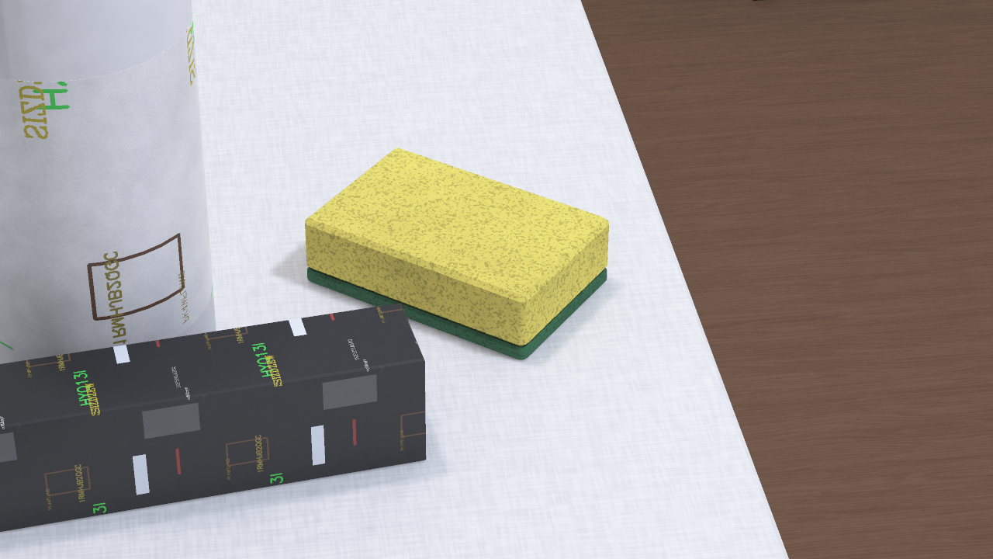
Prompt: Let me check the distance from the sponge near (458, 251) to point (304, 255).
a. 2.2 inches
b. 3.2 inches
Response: b.

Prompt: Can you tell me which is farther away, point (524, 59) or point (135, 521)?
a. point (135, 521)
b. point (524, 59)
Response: b.

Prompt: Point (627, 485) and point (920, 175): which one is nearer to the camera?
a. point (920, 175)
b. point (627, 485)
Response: b.

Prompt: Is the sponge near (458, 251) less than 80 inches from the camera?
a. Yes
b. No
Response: a.

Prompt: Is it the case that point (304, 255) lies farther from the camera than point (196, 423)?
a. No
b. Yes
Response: b.

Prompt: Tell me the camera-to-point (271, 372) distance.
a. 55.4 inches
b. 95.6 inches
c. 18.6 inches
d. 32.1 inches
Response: d.

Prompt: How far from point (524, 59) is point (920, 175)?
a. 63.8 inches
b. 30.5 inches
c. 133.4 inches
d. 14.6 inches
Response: a.

